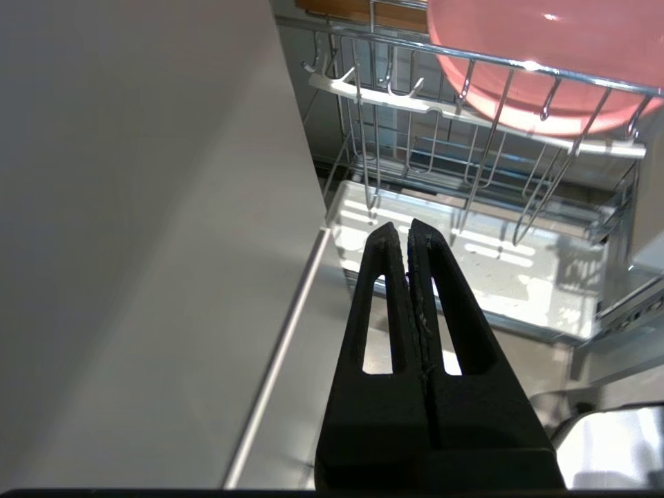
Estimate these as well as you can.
how far is it the surface at 579,240 to the surface at 381,25
Use cm.

42.0

How far into the scene is the surface at 451,199, counting from the camera (cm)?

62.8

Could you tell me how far apart the surface at 629,331 and the surface at 631,52 really are (cm)?

35.0

Give me the depth of the surface at 579,240. Use cm.

61.1

What's the spatial distance between the surface at 641,54 and the surface at 451,199 (cm)?

32.9

Camera-wise, the surface at 381,25 or the surface at 641,54, which is closer?

surface at 641,54

Is the surface at 615,122 more than 70 cm from where the picture was taken? (yes/no)

no

distance from camera to the surface at 629,331 (cm)?

51.9

